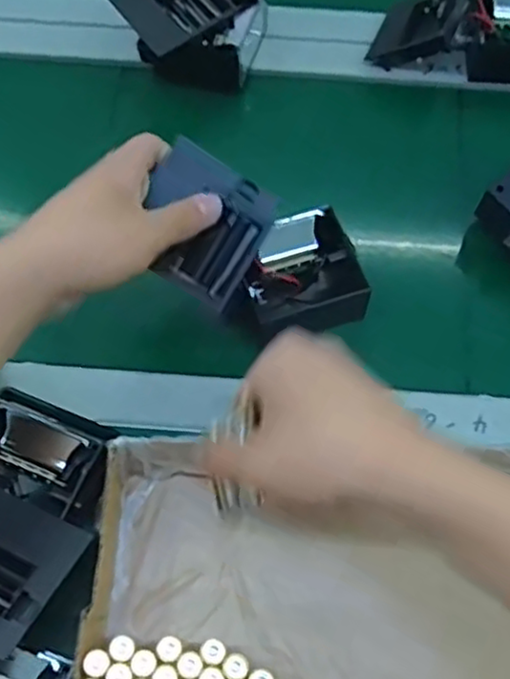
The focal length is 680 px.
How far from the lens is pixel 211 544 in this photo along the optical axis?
0.430 metres

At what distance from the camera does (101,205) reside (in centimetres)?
39.7

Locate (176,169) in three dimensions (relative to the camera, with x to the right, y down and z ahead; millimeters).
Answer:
(-50, -107, 442)

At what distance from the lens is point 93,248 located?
386 mm

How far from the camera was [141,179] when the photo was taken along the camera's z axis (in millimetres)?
426

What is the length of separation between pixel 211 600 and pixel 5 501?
0.461 ft

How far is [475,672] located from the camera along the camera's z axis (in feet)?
1.281

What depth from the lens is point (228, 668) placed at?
13.96 inches

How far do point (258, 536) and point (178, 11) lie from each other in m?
0.458

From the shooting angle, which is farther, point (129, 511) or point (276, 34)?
point (276, 34)

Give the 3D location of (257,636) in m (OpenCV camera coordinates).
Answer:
(0.001, 0.182, 0.406)

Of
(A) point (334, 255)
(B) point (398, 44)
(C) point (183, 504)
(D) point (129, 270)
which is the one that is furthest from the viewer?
(B) point (398, 44)

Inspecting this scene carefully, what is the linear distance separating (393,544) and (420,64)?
0.427 meters

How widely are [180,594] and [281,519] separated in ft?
0.263

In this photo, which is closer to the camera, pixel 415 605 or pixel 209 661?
pixel 209 661

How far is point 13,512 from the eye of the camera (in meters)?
0.409

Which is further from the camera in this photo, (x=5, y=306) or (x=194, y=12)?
(x=194, y=12)

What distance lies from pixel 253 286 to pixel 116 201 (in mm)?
144

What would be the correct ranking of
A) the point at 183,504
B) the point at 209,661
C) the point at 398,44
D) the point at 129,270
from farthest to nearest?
the point at 398,44 > the point at 183,504 > the point at 129,270 > the point at 209,661

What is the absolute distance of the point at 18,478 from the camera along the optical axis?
449mm

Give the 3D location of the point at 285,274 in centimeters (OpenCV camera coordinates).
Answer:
(2.3, -4.8, 51.5)

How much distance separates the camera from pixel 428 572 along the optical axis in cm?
42.0

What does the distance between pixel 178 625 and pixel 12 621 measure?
9.8cm
